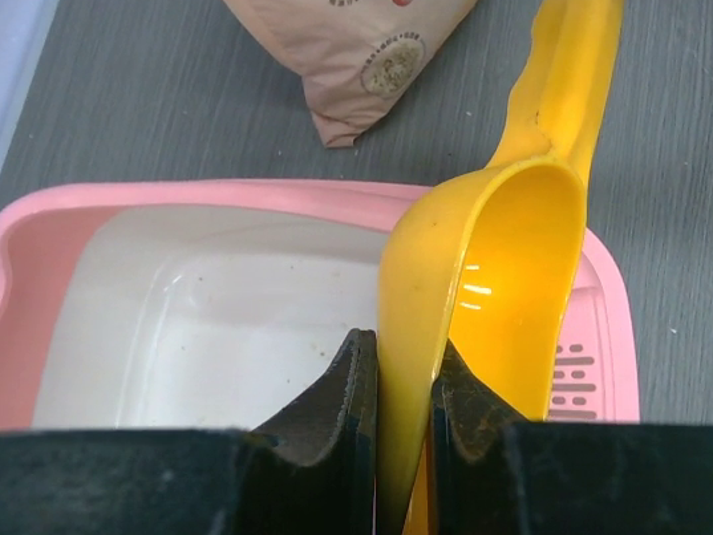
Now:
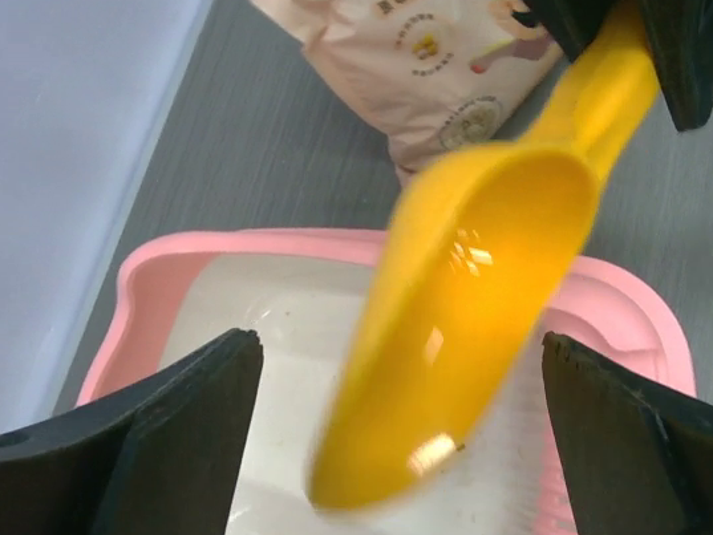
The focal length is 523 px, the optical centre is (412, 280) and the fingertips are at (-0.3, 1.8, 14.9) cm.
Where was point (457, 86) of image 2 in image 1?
[378, 20]
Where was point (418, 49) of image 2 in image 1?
out of view
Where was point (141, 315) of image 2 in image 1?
[24, 281]
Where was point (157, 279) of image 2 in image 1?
[42, 238]
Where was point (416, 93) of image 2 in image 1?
[333, 26]
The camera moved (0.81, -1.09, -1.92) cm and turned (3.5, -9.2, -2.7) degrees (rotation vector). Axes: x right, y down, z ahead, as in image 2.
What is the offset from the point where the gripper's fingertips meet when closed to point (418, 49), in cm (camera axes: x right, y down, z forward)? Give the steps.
In image 1: out of view, so can't triangulate
Depth by eye ≈ 31.8 cm
Right of the camera = (x - centre x) · depth / focal length = (418 - 412) · 31.8 / 523 = 0.4 cm
Down from the camera = (y - centre y) · depth / focal length = (49 - 280) · 31.8 / 523 = -14.0 cm
From the fingertips = (right, down, depth) - fingertips = (0.4, -14.0, 31.8) - (-0.3, 1.8, 14.9) = (0.7, -15.8, 16.9) cm
Between the fingers? no
